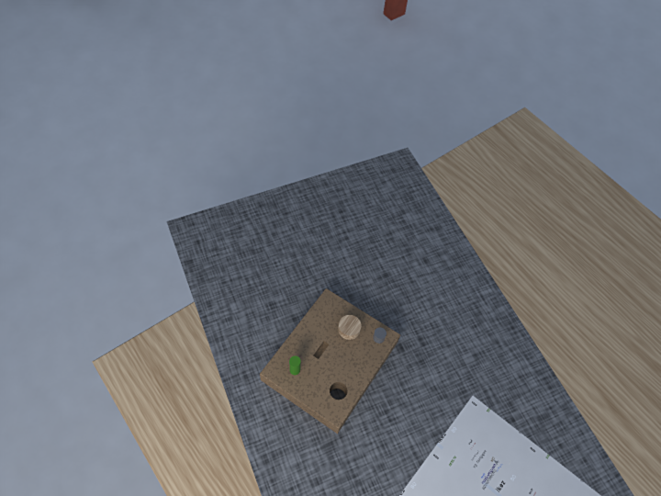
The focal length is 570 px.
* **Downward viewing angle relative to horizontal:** 58°
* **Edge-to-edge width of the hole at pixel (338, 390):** 2 cm
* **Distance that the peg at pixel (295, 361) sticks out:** 3 cm
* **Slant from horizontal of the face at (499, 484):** 0°
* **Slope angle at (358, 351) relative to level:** 0°
